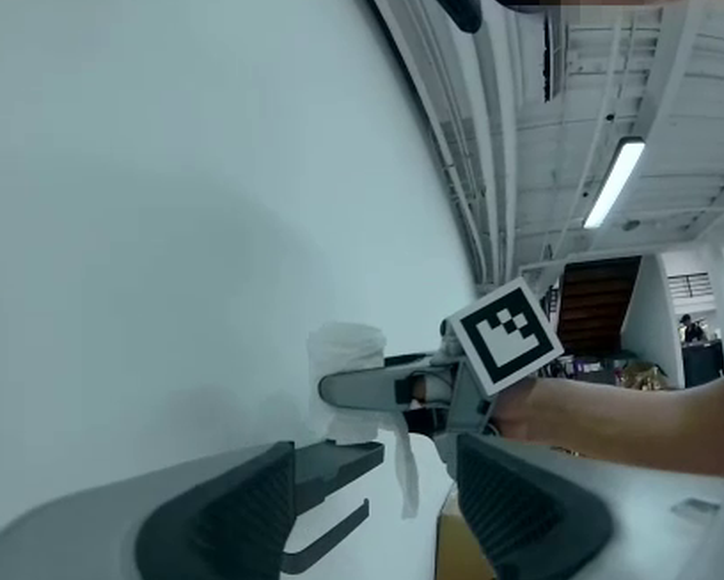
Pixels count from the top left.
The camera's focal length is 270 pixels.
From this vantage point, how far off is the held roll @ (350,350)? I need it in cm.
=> about 23.8 centimeters
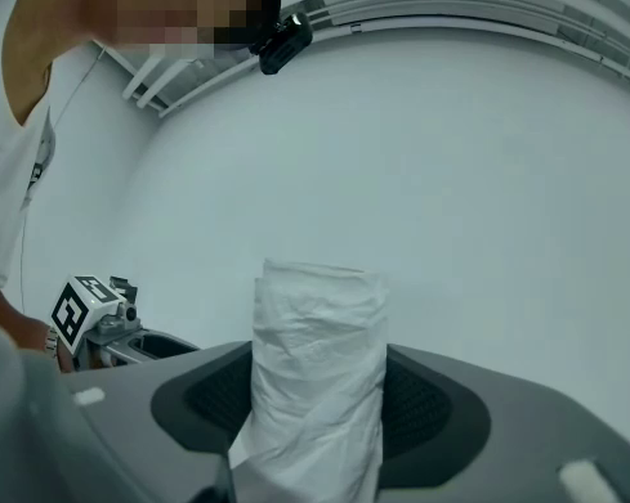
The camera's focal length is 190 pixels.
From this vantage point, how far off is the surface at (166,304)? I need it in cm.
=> about 61.7 centimeters
